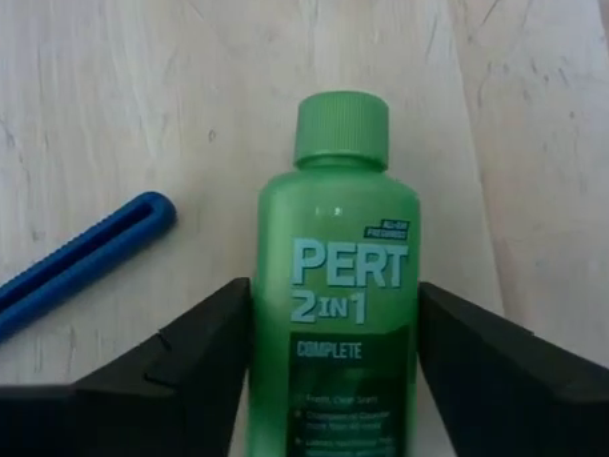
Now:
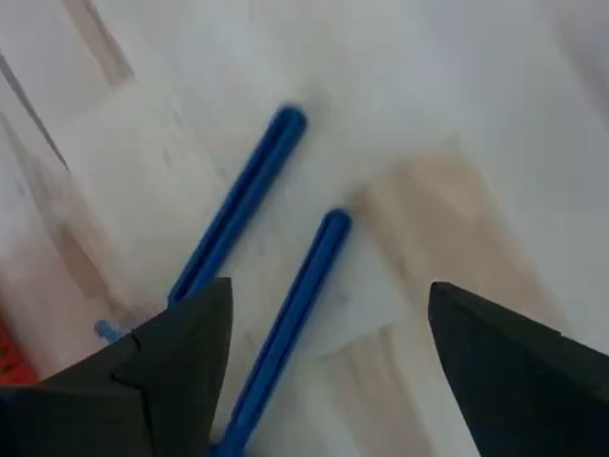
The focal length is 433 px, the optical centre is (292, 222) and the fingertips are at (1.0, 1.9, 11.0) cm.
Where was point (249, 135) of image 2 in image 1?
[98, 204]
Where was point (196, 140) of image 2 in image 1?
[21, 180]
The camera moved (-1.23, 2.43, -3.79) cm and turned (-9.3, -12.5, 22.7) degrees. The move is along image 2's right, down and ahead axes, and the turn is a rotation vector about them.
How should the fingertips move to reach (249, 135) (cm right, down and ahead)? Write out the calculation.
In image 1: (98, 204)
Lens distortion: small
With the camera's turn undone = (98, 204) rotated by (9.3, 12.5, -22.7) degrees = (194, 192)
Shift in y = 192 − 135 = 57 px
Pixels from centre = 192 − 222 = -30 px
Depth = (focal length × move down − pixels from centre × move ahead) / shift = (433 × 2.43 − (-30) × (-3.79)) / 57 = (1052.19 − 113.7) / 57 = 938.49 / 57 = 16.5 cm
Right of the camera = (x − centre x) × depth / focal length = (249 − 292) × 16.5 / 433 = -1.6 cm
Down from the camera = (y − centre y) × depth / focal length = (135 − 222) × 16.5 / 433 = -3.3 cm
From the fingertips = (right, down, depth) − fingertips = (-1.6, -3.3, 16.5) − (1.0, 1.9, 11.0) = (-2.6, -5.2, 5.5) cm
Between the fingers? no
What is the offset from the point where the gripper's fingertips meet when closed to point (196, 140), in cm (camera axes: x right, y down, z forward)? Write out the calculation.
In image 1: (21, 180)
Lens distortion: small
With the camera's turn undone = (21, 180) rotated by (9.3, 12.5, -22.7) degrees = (126, 199)
Shift in x = 126 − 196 = -70 px
Pixels from centre = 126 − 292 = -166 px
Depth = (focal length × move right − pixels from centre × move ahead) / shift = (433 × (-1.23) − (-166) × (-3.79)) / (-70) = (-532.59 − 629.14) / (-70) = -1161.73 / (-70) = 16.6 cm
Right of the camera = (x − centre x) × depth / focal length = (196 − 292) × 16.6 / 433 = -3.7 cm
Down from the camera = (y − centre y) × depth / focal length = (140 − 222) × 16.6 / 433 = -3.1 cm
From the fingertips = (right, down, depth) − fingertips = (-3.7, -3.1, 16.6) − (1.0, 1.9, 11.0) = (-4.7, -5.0, 5.6) cm
Between the fingers? no
